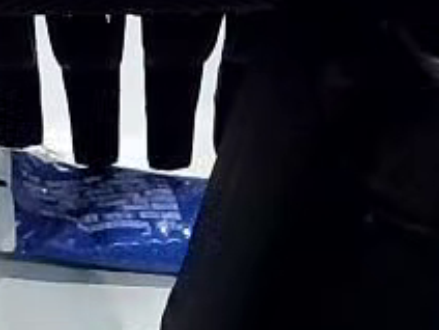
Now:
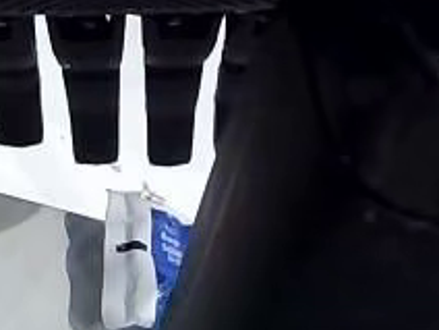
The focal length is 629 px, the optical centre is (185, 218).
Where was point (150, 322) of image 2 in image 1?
[13, 250]
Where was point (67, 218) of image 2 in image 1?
out of view
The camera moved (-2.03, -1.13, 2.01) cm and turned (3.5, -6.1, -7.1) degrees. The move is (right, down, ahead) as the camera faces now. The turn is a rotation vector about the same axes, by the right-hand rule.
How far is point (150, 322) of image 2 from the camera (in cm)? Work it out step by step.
Same point in image 1: (13, 250)
Lens distortion: small
Corrected for the turn = (13, 250) rotated by (-3.5, 6.1, 7.1) degrees = (78, 270)
Disparity in x = 78 - 150 = -72 px
Pixels from centre = 78 - 185 = -107 px
Depth = (focal length × move right - pixels from centre × move ahead) / disparity = (629 × (-2.03) - (-107) × 2.01) / (-72) = (-1276.87 - (-215.07)) / (-72) = -1061.8 / (-72) = 14.7 cm
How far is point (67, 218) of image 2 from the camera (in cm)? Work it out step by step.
Same point in image 1: out of view, so can't triangulate
Estimated depth ≈ 18.4 cm
